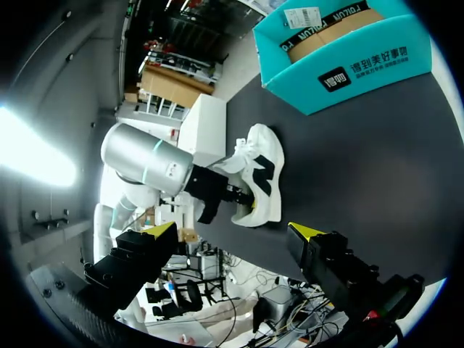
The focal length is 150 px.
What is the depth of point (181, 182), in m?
0.273
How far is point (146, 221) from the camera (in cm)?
365.6
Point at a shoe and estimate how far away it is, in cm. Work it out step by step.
Pixel: (258, 159)
Edge pixels: (242, 138), (268, 220)
Apparent span = √((268 - 242)² + (220 - 138)²) = 86 px
True span ≈ 23.1 cm
Distance from the camera = focal length · true span / apparent span = 150 · 23.1 / 86 = 40.3 cm
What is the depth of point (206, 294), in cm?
183.9
